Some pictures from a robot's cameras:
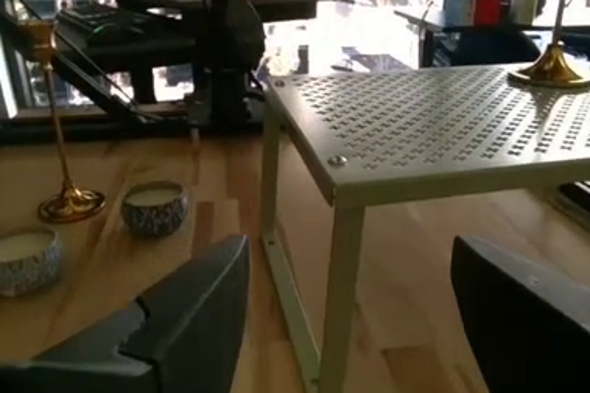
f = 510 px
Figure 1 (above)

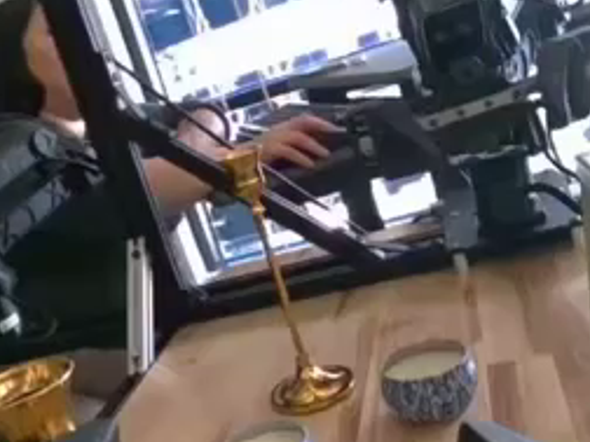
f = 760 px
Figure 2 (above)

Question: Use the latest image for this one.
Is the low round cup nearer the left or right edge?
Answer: right

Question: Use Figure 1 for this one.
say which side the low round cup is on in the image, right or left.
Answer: left

